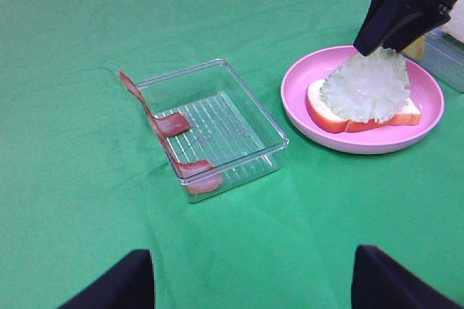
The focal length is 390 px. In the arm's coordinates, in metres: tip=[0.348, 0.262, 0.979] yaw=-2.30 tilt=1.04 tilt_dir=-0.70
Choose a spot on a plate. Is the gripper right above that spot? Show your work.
Plate: pixel (300, 118)
Where the gripper would land: below the picture
Offset right in the picture ≈ 0.061 m
Offset up in the picture ≈ 0.332 m
Picture right, in the arm's axes = (cos(yaw), sin(yaw)) = (cos(-2.30), sin(-2.30)) = (-0.666, -0.746)
Picture up, in the arm's axes = (-sin(yaw), cos(yaw)) = (0.746, -0.666)
Move = offset right × picture right + offset up × picture up = 0.061 × (-0.666, -0.746) + 0.332 × (0.746, -0.666) = (0.207, -0.267) m
Goal = tip + move = (0.348, 0.262) + (0.207, -0.267) = (0.555, -0.005) m
Distance to move = √(0.207² + (-0.267)²) = 0.338 m
Lined up (within 0.02 m)? 0.338 ≥ 0.02, so no
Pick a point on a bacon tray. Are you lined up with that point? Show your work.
Bacon tray: pixel (265, 127)
Where the gripper would land: below the picture
Offset right in the picture ≈ 0.012 m
Offset up in the picture ≈ 0.294 m
Picture right, in the arm's axes = (cos(yaw), sin(yaw)) = (cos(-2.30), sin(-2.30)) = (-0.666, -0.746)
Picture up, in the arm's axes = (-sin(yaw), cos(yaw)) = (0.746, -0.666)
Move = offset right × picture right + offset up × picture up = 0.012 × (-0.666, -0.746) + 0.294 × (0.746, -0.666) = (0.211, -0.205) m
Goal = tip + move = (0.348, 0.262) + (0.211, -0.205) = (0.559, 0.057) m
Distance to move = √(0.211² + (-0.205)²) = 0.294 m
Lined up (within 0.02 m)? 0.294 ≥ 0.02, so no
